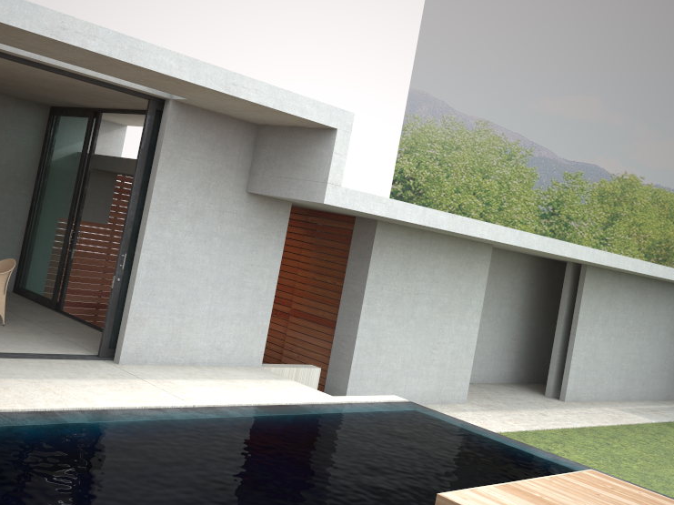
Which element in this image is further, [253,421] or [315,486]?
[253,421]

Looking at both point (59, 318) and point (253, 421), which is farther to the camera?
point (59, 318)

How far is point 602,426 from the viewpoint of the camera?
15.8 metres

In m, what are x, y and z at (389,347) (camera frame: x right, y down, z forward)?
(0.85, 1.53, 13.35)

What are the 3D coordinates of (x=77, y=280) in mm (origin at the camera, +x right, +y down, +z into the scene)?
(-4832, 524, 14891)

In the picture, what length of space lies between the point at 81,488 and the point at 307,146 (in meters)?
5.42

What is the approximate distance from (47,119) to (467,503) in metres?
10.3

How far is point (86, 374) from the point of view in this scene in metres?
8.89

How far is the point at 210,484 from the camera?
20.4 feet

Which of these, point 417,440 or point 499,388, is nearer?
point 417,440

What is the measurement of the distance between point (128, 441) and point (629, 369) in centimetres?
1583

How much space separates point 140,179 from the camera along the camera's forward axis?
9.74 m

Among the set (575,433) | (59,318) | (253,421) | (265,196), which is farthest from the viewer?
(575,433)

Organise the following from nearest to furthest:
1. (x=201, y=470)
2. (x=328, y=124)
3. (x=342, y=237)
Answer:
1. (x=201, y=470)
2. (x=328, y=124)
3. (x=342, y=237)

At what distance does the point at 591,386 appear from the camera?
18659 mm

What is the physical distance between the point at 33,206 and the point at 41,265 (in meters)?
1.14

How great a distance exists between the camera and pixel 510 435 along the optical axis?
13.2m

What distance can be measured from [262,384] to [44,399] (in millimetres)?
3229

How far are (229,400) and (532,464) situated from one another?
332cm

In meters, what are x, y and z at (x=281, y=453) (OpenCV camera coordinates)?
(-0.51, 1.80, 7.42)

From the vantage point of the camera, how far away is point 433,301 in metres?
14.0

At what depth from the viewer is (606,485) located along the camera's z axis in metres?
7.60

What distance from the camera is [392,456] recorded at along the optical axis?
8.09 metres
